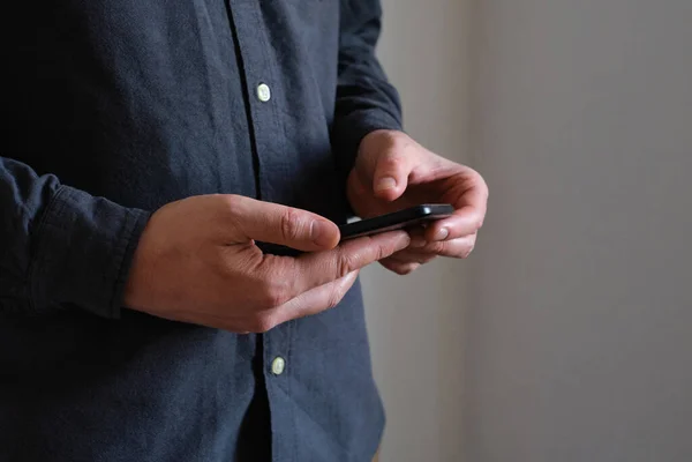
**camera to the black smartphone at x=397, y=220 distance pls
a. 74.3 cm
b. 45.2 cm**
a. 74.3 cm

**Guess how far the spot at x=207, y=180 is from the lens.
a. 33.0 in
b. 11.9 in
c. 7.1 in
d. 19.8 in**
a. 33.0 in

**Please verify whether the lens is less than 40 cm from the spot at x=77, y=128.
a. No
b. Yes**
a. No

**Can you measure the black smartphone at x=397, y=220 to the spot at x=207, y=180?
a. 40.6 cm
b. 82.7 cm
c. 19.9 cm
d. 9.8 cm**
c. 19.9 cm

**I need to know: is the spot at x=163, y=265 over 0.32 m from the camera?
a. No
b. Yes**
b. Yes

